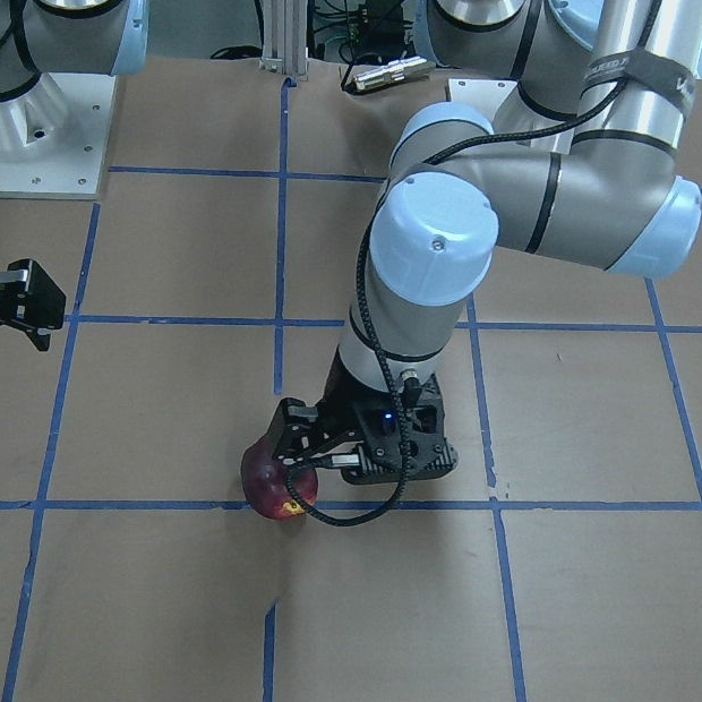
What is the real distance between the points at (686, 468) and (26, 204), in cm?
88.8
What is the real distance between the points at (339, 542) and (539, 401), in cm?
29.8
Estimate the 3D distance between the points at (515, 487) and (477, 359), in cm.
16.9
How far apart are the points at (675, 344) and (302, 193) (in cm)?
52.5
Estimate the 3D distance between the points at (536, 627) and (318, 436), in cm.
32.1
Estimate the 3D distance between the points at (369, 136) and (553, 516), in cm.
60.2
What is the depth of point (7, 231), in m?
1.028
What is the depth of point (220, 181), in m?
1.084
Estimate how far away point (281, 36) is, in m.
1.143
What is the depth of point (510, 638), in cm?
79.5
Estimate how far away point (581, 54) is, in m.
0.942
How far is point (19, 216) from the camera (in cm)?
103.5
